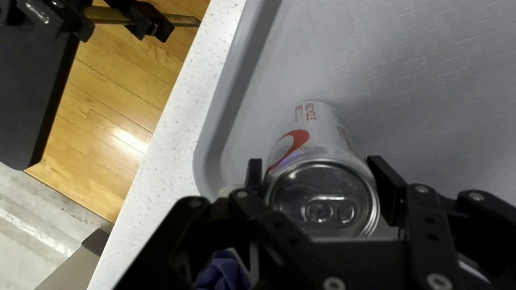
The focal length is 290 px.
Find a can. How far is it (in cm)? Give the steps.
Location: (319, 178)
Edges: (267, 169), (369, 169)
Span in pixels = 369 - 267 = 102 px
Actual span ~ 4.9 cm
Depth = focal length * actual span / span in pixels = 290 * 4.9 / 102 = 13.9 cm
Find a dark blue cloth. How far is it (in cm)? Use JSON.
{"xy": [223, 277], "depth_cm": 26.7}
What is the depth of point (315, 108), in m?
0.20
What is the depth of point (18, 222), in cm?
165.0
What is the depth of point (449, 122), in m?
0.21
